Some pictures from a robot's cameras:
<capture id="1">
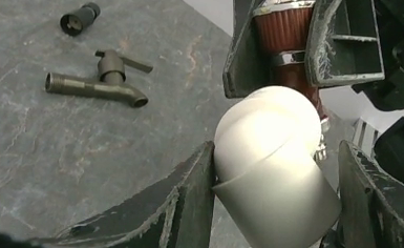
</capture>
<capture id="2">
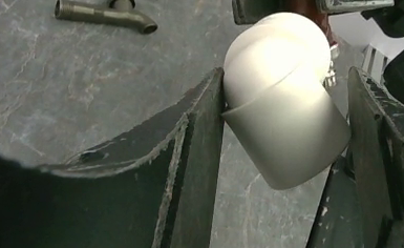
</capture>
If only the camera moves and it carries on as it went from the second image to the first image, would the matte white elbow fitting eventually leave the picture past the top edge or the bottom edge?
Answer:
The bottom edge
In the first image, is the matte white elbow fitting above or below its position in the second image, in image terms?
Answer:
Below
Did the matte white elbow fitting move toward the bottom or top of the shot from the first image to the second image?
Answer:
Top
